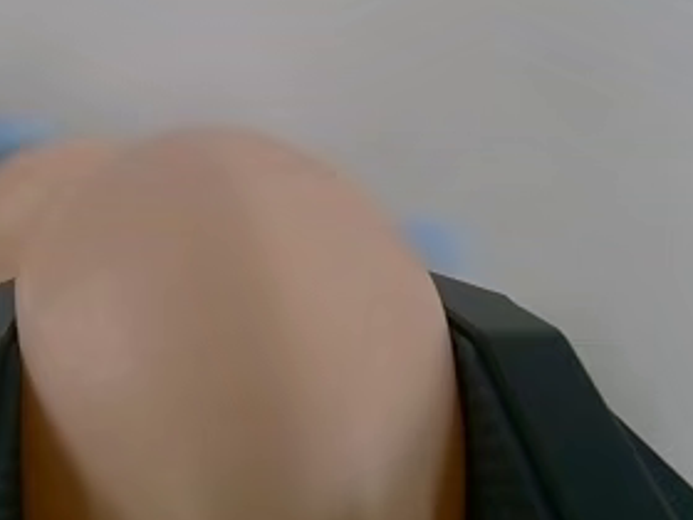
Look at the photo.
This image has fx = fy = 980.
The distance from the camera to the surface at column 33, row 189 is 16 centimetres.
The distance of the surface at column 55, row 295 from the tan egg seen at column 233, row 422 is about 2 centimetres.
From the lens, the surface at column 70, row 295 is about 7 centimetres away.
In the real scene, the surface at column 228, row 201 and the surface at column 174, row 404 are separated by 2 centimetres, point to point.
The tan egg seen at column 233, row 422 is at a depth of 7 centimetres.
